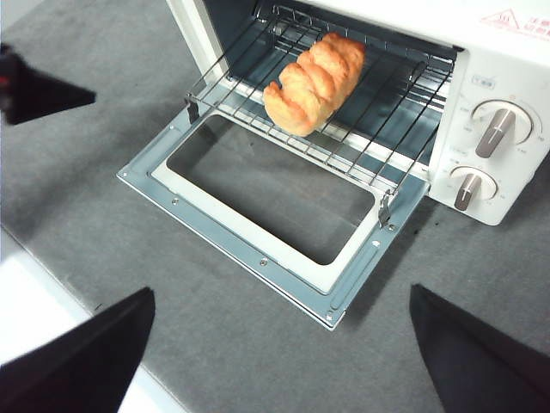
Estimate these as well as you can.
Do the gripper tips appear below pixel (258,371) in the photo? No.
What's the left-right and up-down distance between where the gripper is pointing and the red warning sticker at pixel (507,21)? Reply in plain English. I'd say 12.9cm right and 9.0cm up.
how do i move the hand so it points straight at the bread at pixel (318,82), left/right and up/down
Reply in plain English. Slide 3.2cm right and 5.0cm up.
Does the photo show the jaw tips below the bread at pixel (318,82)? Yes.
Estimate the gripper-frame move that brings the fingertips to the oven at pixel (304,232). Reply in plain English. It's 2.4cm right, 10.4cm down and 26.9cm forward.
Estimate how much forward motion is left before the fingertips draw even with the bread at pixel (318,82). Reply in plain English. Something like 25.3cm.
